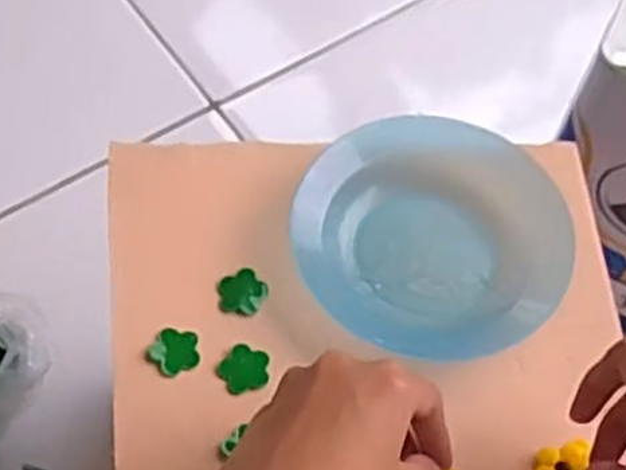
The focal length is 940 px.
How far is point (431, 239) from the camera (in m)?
0.442
